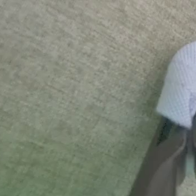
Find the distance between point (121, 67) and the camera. Estimated at 10.0 cm.
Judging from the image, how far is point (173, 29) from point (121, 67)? 2.6 cm
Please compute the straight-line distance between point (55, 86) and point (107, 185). Close to 3.9 cm.
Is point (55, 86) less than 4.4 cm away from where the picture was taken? Nope.
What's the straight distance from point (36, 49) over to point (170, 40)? It comes to 4.7 cm.
